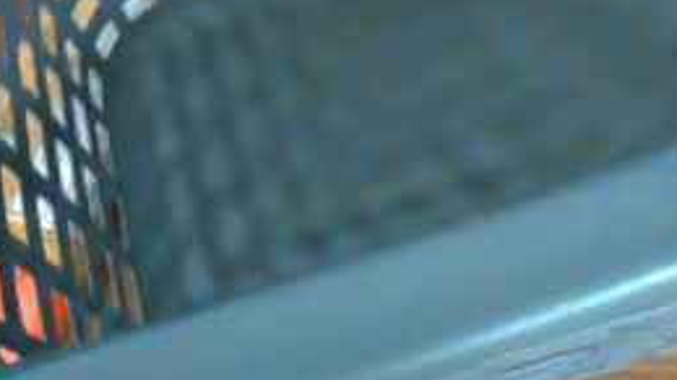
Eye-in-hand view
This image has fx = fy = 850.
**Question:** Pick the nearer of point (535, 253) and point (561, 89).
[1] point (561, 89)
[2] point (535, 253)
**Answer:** [2] point (535, 253)

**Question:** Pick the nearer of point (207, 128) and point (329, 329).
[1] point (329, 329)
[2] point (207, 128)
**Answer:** [1] point (329, 329)

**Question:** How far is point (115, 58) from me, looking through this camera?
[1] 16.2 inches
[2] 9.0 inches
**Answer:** [1] 16.2 inches

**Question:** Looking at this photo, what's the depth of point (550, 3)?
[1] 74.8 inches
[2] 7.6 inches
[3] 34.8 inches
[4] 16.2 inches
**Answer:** [4] 16.2 inches

